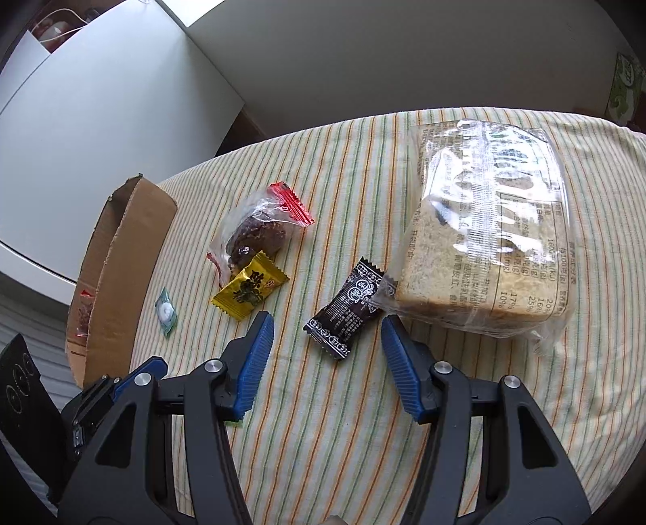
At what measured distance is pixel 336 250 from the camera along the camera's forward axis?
15.1cm

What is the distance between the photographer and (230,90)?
558 mm

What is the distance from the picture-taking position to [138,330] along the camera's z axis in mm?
210

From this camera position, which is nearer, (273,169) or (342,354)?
(342,354)

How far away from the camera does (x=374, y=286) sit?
0.127 metres

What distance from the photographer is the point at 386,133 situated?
0.561 feet

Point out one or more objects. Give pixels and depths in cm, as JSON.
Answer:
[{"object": "red-edged bag", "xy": [261, 229], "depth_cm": 15.0}, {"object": "yellow candy", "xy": [250, 286], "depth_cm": 14.7}, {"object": "bread", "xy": [491, 246], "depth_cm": 7.7}, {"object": "black wrapper", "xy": [347, 309], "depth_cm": 12.6}]

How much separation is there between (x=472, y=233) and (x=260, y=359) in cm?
9.9

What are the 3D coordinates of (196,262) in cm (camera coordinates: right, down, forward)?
(-11.4, 0.7, 20.2)

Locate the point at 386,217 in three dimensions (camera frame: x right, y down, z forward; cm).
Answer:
(3.7, -2.3, 14.6)

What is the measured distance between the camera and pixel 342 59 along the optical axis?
0.451m

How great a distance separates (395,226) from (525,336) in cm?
9.7

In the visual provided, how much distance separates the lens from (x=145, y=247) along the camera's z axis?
0.729ft

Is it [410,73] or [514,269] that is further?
[410,73]

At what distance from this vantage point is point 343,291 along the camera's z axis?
0.426ft

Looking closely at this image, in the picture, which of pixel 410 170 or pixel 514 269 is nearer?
pixel 514 269

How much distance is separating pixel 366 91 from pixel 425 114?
47.2 cm

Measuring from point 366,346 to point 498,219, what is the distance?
8.8 centimetres
